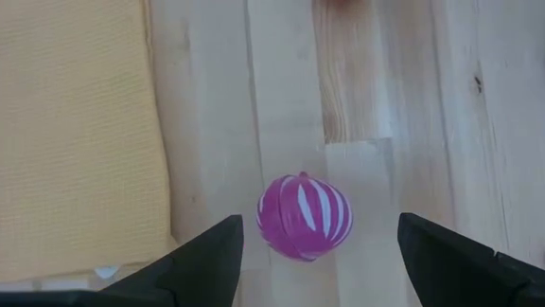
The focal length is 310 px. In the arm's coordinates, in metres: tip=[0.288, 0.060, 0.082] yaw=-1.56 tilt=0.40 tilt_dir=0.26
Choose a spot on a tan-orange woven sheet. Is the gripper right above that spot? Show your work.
Tan-orange woven sheet: pixel (74, 133)
Where the gripper would land: (323, 211)
Offset right in the image ≈ -0.168 m
Offset up in the image ≈ 0.048 m
Image right, in the arm's axes = (cos(yaw), sin(yaw)) = (cos(-1.56), sin(-1.56)) = (0.011, -1.000)
Image up, in the arm's axes = (-sin(yaw), cos(yaw)) = (1.000, 0.011)
Move = offset right * image right + offset up * image up = -0.168 * (0.011, -1.000) + 0.048 * (1.000, 0.011) = (0.046, 0.169) m
New position = tip + move = (0.288, 0.060) + (0.046, 0.169) = (0.334, 0.229) m
Distance to move = sqrt(0.046^2 + 0.169^2) = 0.175 m
Lined up (within 0.02 m)? 0.175 >= 0.02, so no
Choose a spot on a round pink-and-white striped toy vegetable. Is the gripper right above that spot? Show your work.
Round pink-and-white striped toy vegetable: pixel (304, 217)
Where the gripper would land: (323, 211)
Offset right in the image ≈ -0.010 m
Offset up in the image ≈ -0.003 m
Image right, in the arm's axes = (cos(yaw), sin(yaw)) = (cos(-1.56), sin(-1.56)) = (0.011, -1.000)
Image up, in the arm's axes = (-sin(yaw), cos(yaw)) = (1.000, 0.011)
Move = offset right * image right + offset up * image up = -0.010 * (0.011, -1.000) + (-0.003) * (1.000, 0.011) = (-0.003, 0.010) m
New position = tip + move = (0.288, 0.060) + (-0.003, 0.010) = (0.285, 0.070) m
Distance to move = sqrt((-0.003)^2 + 0.010^2) = 0.010 m
Lined up (within 0.02 m)? 0.010 < 0.02, so yes
